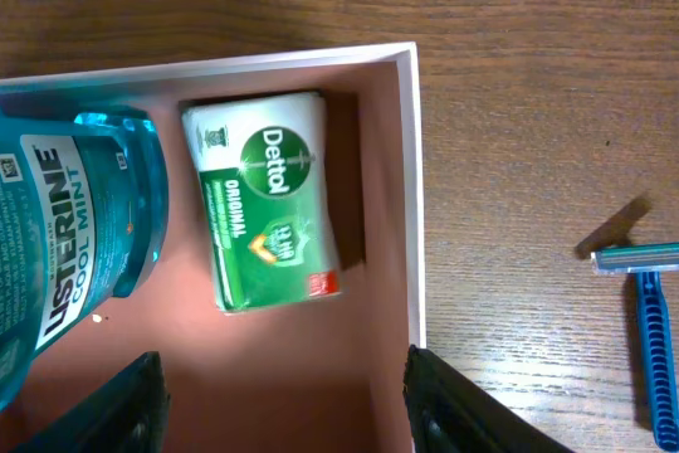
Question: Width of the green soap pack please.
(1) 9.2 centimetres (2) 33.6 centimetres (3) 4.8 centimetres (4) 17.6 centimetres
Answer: 3

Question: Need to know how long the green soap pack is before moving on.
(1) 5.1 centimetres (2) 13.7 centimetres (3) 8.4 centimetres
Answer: 3

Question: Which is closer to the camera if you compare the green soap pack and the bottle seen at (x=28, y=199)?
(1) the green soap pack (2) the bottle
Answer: 2

